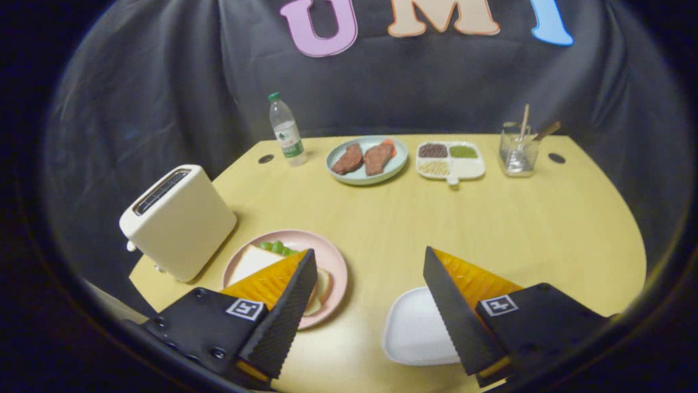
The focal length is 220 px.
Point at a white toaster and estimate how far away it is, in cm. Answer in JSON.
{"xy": [187, 211], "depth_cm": 27.2}
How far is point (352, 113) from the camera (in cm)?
73.2
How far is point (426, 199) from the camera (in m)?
0.42
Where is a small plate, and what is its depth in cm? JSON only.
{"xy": [357, 179], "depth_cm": 47.0}
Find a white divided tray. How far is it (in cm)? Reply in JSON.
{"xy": [462, 167], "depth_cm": 46.5}
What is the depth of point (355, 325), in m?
0.21
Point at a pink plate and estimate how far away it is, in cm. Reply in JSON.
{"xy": [301, 240], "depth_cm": 33.6}
